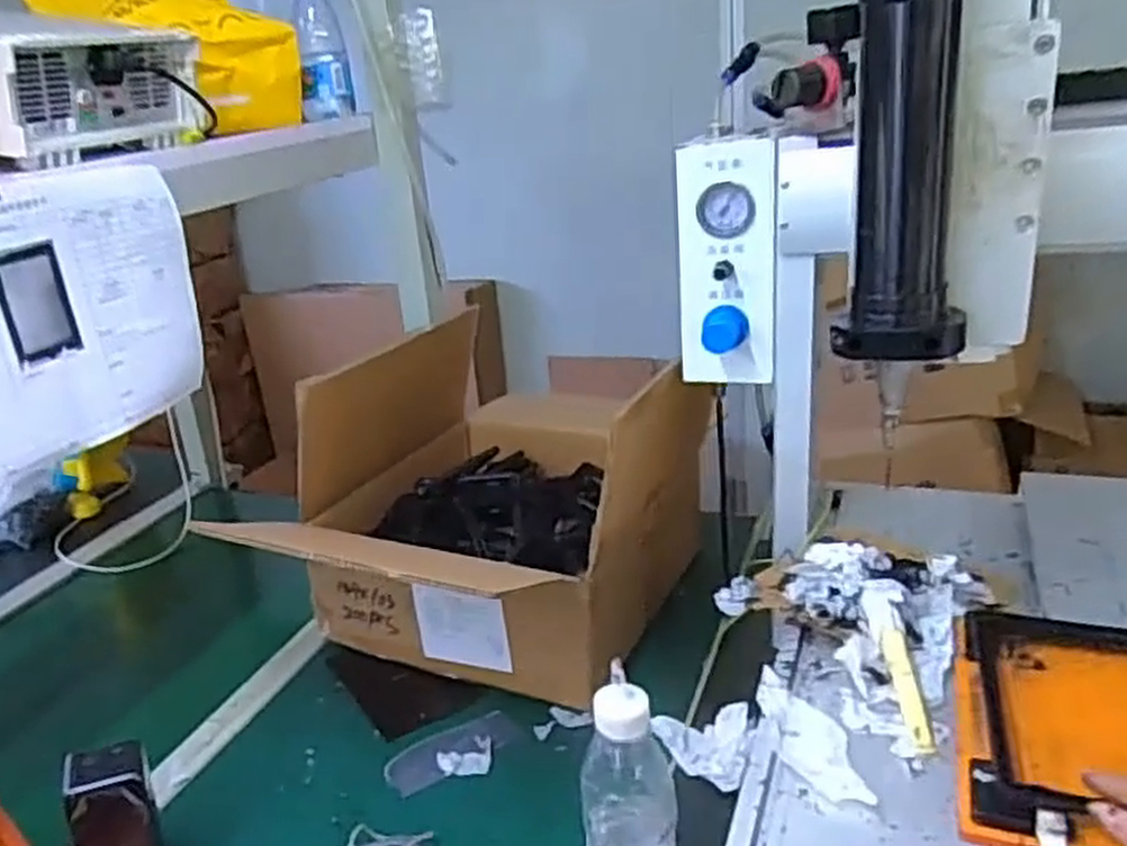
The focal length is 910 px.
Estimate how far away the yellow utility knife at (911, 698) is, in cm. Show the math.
Edge pixels: (889, 627), (927, 755)
Actual size across the view ~ 8.8 cm
Size in pixels = sqrt((927 - 889)**2 + (755 - 627)**2) = 134 px
Depth = focal length * actual size / size in pixels = 910 * 8.8 / 134 = 59.8 cm
